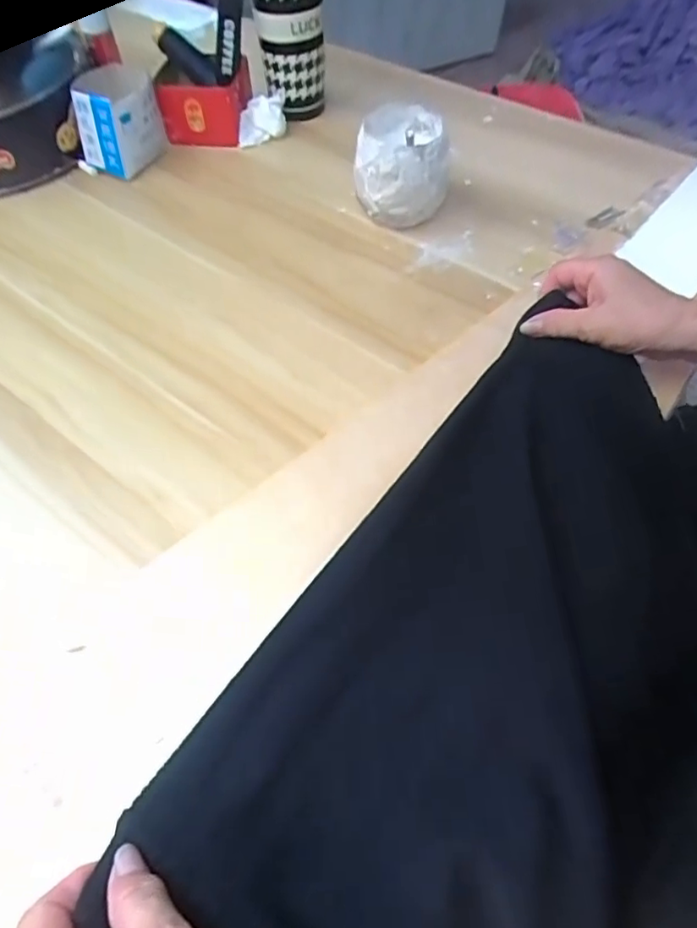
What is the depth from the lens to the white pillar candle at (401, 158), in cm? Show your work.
Edge pixels: (399, 103), (399, 229)
Real span parallel to the image plane ≈ 12.2 cm
Span in pixels = 229 - 103 = 126 px
Focal length ≈ 570 px
Distance = focal length * real span / span in pixels = 570 * 12.2 / 126 = 55.2 cm
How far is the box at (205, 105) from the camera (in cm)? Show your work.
Edge pixels: (155, 96), (252, 96)
Real span parallel to the image plane ≈ 11.3 cm
Span in pixels = 252 - 155 = 97 px
Distance = focal length * real span / span in pixels = 570 * 11.3 / 97 = 66.4 cm
